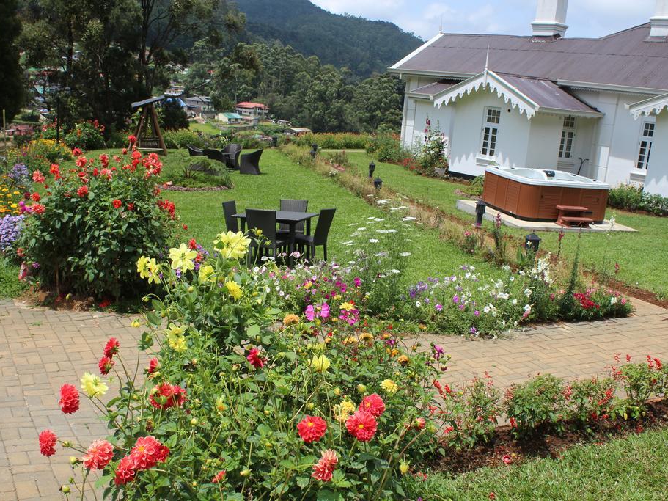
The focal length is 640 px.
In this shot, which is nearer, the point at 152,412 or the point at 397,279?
the point at 152,412

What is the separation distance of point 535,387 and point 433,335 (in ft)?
7.75

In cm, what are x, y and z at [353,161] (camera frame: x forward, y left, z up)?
(2430, -75, 338)

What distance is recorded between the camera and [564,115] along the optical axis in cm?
1968

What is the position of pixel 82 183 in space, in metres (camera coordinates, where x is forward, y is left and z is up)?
(7.51, 2.94, 0.78)

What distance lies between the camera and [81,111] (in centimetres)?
2823

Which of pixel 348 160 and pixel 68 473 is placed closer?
pixel 68 473

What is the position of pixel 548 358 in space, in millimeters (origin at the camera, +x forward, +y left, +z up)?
(6681, -2232, -1120)

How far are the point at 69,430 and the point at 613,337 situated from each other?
5.96m

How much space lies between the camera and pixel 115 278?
7.23 metres

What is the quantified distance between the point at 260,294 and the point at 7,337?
12.6ft

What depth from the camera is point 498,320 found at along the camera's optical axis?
7.37 m

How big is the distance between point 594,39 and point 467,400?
2194 centimetres

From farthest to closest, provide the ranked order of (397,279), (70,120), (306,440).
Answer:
(70,120), (397,279), (306,440)

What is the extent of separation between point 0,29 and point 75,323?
11.9 m

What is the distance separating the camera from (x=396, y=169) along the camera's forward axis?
23282 millimetres

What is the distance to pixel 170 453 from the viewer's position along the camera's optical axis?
9.33 feet

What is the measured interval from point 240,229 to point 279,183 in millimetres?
7755

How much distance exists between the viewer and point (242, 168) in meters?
18.6

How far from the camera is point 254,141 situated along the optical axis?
25.9 meters

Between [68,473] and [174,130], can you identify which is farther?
[174,130]

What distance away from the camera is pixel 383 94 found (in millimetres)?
72315

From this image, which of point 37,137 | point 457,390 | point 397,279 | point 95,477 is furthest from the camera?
point 37,137
